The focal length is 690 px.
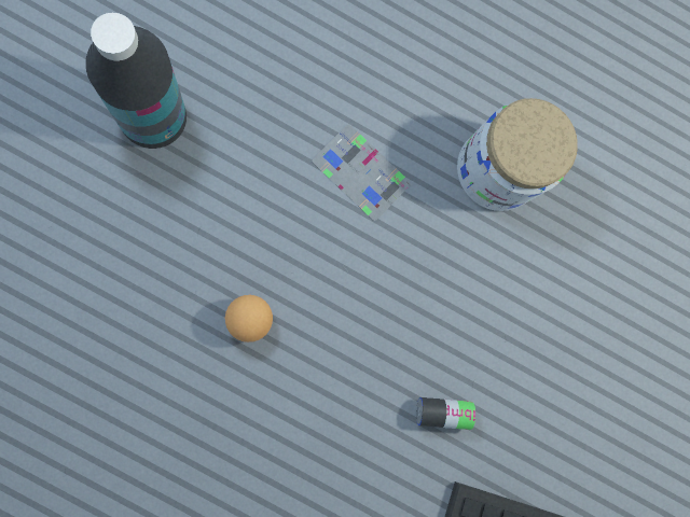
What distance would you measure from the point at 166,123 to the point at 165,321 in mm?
180

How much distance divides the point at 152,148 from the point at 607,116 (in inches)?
18.09

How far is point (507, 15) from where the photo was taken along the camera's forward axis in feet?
2.351

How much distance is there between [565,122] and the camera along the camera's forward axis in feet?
1.972

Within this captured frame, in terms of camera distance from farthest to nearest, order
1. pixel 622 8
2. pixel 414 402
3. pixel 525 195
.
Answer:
pixel 622 8
pixel 414 402
pixel 525 195

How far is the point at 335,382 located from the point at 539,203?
0.889ft

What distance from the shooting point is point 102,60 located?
507 mm

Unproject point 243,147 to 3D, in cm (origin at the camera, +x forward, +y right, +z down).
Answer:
(66.6, -9.8, -10.8)

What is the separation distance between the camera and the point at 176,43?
2.205 ft

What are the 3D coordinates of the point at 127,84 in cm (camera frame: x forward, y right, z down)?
(52.1, -16.3, -13.1)

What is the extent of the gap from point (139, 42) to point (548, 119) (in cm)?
34.2

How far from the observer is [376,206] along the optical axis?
673 millimetres

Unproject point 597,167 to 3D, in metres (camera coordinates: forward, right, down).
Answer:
(0.706, 0.258, -0.093)

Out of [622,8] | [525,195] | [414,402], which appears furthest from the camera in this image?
[622,8]

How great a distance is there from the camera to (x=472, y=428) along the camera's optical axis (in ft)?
2.088

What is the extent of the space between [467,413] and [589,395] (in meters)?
0.133

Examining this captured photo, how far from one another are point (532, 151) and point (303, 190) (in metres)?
0.215

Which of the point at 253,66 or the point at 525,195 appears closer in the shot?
the point at 525,195

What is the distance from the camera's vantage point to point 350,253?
2.182ft

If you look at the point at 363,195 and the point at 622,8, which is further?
the point at 622,8

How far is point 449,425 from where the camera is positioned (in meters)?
0.634

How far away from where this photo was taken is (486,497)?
636mm
